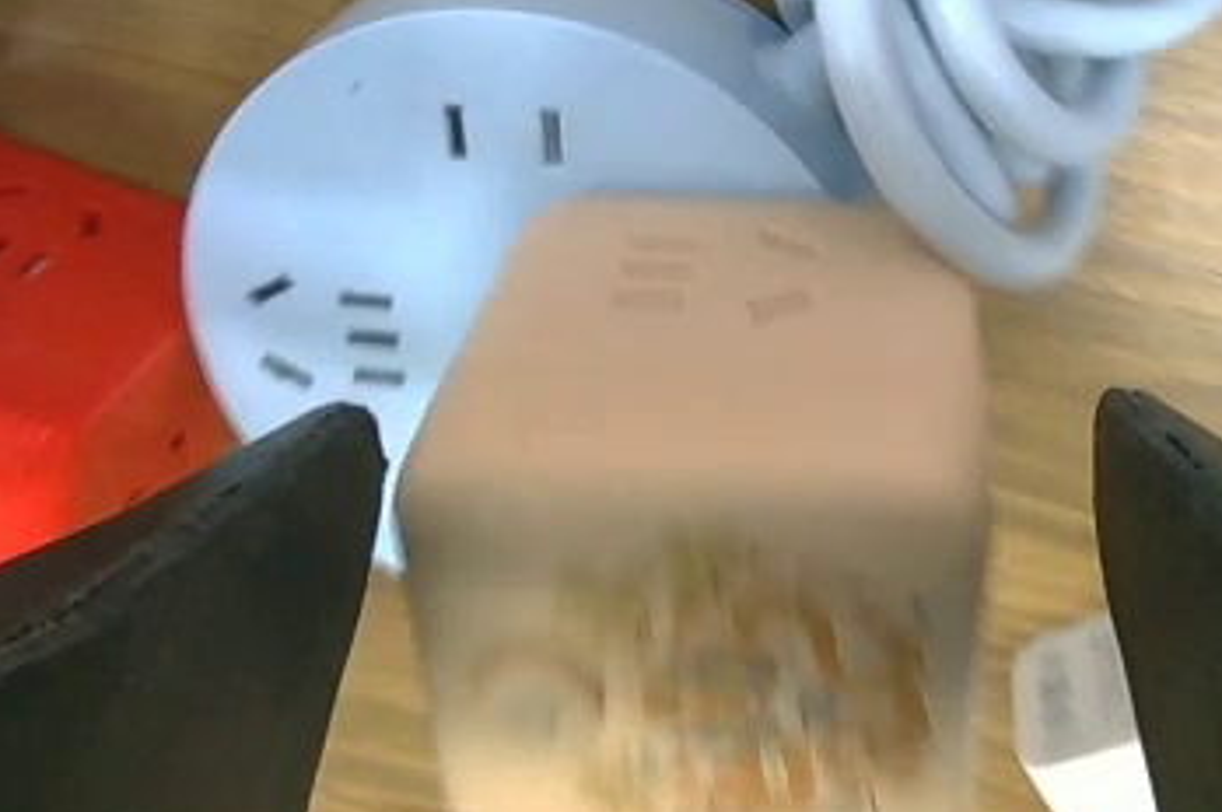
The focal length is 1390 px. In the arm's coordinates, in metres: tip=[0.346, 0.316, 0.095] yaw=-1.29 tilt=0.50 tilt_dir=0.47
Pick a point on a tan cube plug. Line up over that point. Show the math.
Tan cube plug: at (691, 505)
Where the gripper would land: (732, 433)
Error right in the picture: about 0.000 m
Error up in the picture: about 0.006 m (measured parallel to the ground, though from here the point appears below the landing spot)
Picture right, in the arm's axes = (cos(yaw), sin(yaw)) = (cos(-1.29), sin(-1.29)) = (0.277, -0.961)
Picture up, in the arm's axes = (-sin(yaw), cos(yaw)) = (0.961, 0.277)
Move = error right * picture right + error up * picture up = 0.000 * (0.277, -0.961) + 0.006 * (0.961, 0.277) = (0.006, 0.002) m
New position = tip + move = (0.346, 0.316) + (0.006, 0.002) = (0.352, 0.318) m
Length of the move = sqrt(0.006^2 + 0.002^2) = 0.006 m
Lined up before moving (within 0.02 m)? 0.006 < 0.02, so yes
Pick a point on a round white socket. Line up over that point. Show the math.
Round white socket: at (512, 78)
Where the gripper would land: (732, 433)
Error right in the picture: about -0.032 m
Error up in the picture: about 0.030 m
Picture right, in the arm's axes = (cos(yaw), sin(yaw)) = (cos(-1.29), sin(-1.29)) = (0.277, -0.961)
Picture up, in the arm's axes = (-sin(yaw), cos(yaw)) = (0.961, 0.277)
Move = error right * picture right + error up * picture up = -0.032 * (0.277, -0.961) + 0.030 * (0.961, 0.277) = (0.020, 0.039) m
New position = tip + move = (0.346, 0.316) + (0.020, 0.039) = (0.366, 0.355) m
Length of the move = sqrt(0.020^2 + 0.039^2) = 0.044 m
Lined up before moving (within 0.02 m)? 0.044 >= 0.02, so no
